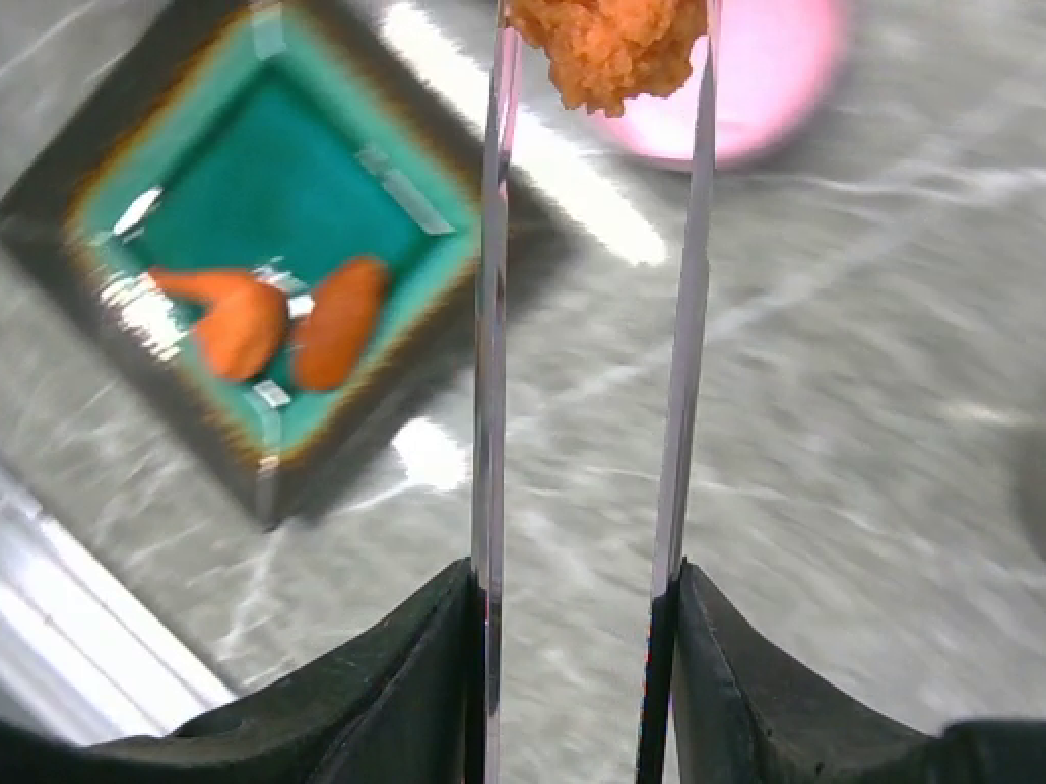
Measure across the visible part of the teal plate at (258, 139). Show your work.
Actual size: about 20.5 cm
Edge pixels: (114, 70), (419, 381)
Size in pixels = sqrt((419 - 114)^2 + (381 - 70)^2) = 436 px
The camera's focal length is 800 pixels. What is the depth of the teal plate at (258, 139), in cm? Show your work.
Distance = focal length * actual size / size in pixels = 800 * 20.5 / 436 = 37.6 cm
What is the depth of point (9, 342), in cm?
42.0
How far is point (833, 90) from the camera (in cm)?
35.9
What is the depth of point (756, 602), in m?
0.386
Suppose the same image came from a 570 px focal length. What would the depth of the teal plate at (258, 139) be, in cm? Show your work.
Distance = focal length * actual size / size in pixels = 570 * 20.5 / 436 = 26.8 cm
